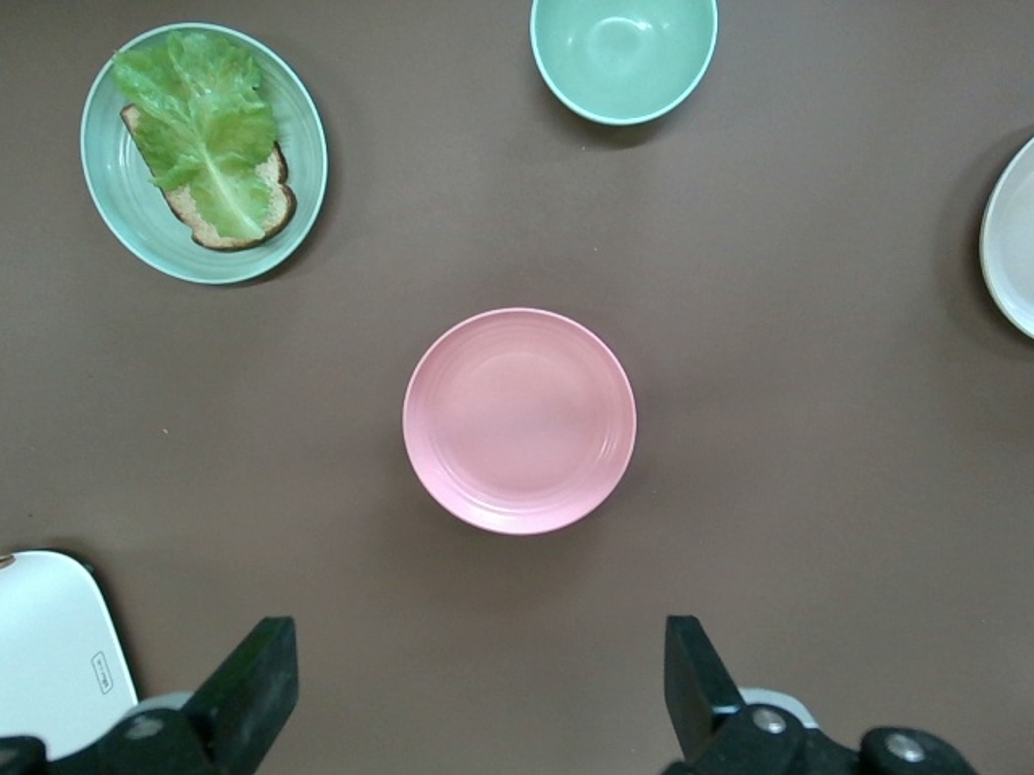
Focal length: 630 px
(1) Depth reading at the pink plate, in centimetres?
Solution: 55.1
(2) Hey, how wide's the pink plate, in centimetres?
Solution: 19.6
